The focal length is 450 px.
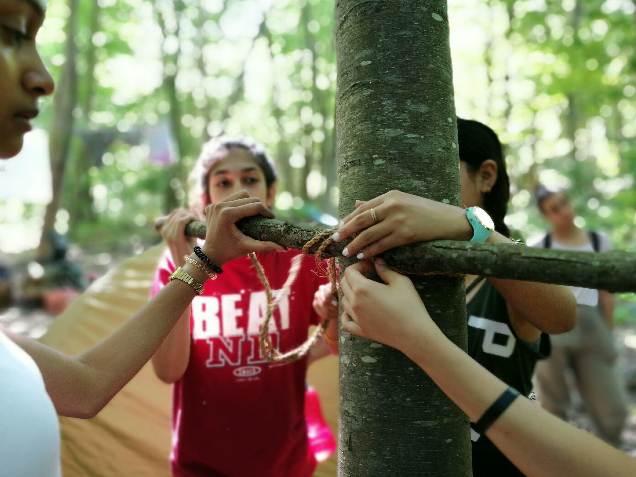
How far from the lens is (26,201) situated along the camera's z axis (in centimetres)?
2328

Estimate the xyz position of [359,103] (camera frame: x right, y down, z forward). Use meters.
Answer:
(0.11, -0.36, 1.19)

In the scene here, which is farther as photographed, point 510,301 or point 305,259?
point 305,259

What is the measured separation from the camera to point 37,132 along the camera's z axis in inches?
323

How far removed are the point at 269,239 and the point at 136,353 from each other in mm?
498

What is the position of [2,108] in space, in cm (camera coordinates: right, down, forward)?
(-65, -27, 91)

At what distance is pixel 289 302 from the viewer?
207cm

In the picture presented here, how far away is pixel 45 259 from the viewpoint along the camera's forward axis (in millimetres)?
9944

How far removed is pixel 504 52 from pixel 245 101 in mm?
12914

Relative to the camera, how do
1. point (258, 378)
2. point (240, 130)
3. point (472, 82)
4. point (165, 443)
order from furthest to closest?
point (240, 130)
point (472, 82)
point (165, 443)
point (258, 378)

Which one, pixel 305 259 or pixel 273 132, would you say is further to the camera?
pixel 273 132

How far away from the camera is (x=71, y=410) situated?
121 centimetres

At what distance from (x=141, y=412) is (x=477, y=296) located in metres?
2.89

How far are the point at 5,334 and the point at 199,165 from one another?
1.57 m

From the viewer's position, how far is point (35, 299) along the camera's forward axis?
30.6 feet

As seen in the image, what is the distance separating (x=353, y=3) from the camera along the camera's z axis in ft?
3.96

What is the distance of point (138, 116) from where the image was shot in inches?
818

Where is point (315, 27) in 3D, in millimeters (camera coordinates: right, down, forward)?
(-83, -7431, 15935)

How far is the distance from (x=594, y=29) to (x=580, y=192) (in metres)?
3.83

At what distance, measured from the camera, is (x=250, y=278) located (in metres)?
2.10

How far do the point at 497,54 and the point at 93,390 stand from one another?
597 inches

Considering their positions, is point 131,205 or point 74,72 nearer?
point 74,72

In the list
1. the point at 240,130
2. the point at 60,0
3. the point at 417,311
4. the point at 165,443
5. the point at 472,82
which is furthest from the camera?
the point at 240,130
